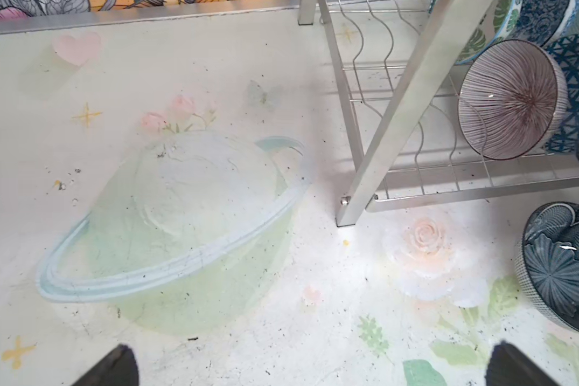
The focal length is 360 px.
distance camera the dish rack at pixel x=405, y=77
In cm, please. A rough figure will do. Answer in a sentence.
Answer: The camera is separated from the dish rack at pixel x=405, y=77 by 19cm.
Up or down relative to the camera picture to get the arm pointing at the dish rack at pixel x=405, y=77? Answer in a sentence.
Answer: Per the wrist feed, pointing the jaws at the dish rack at pixel x=405, y=77 needs a move up.
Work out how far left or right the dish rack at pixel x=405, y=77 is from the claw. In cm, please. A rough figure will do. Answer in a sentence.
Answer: Laterally, the dish rack at pixel x=405, y=77 lies away from the gripper tips by 5cm to the right.
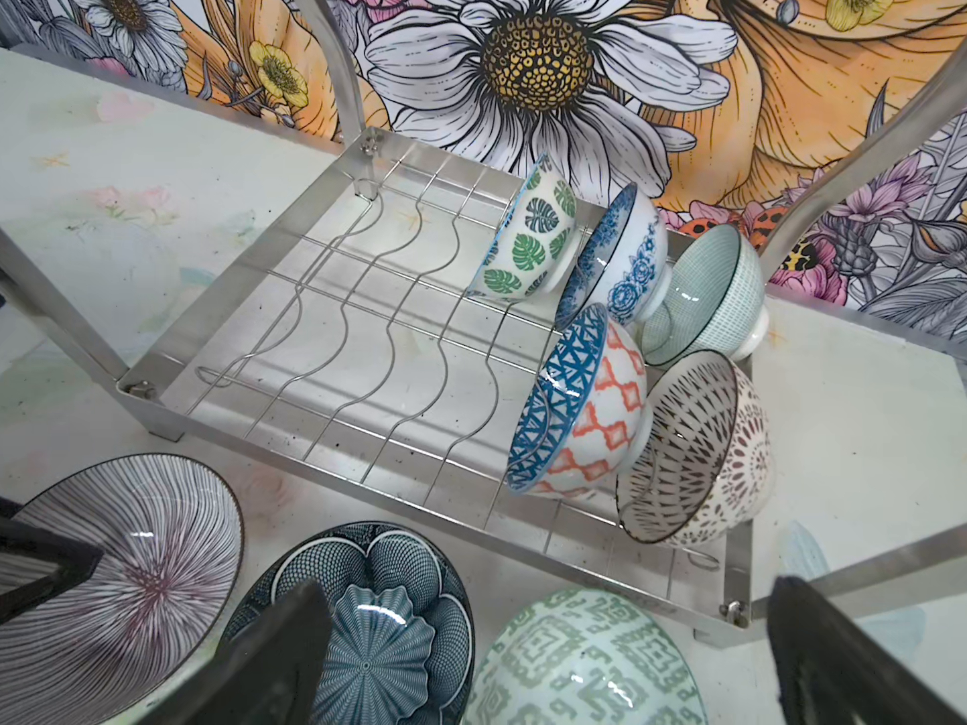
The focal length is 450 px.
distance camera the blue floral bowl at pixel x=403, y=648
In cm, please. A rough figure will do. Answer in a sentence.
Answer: The camera is separated from the blue floral bowl at pixel x=403, y=648 by 24cm.
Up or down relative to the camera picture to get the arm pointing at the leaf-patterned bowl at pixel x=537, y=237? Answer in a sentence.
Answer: Per the wrist feed, pointing the jaws at the leaf-patterned bowl at pixel x=537, y=237 needs a move up.
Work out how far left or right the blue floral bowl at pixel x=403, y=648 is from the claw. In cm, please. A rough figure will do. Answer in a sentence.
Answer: Laterally, the blue floral bowl at pixel x=403, y=648 lies away from the gripper tips by 8cm to the left.
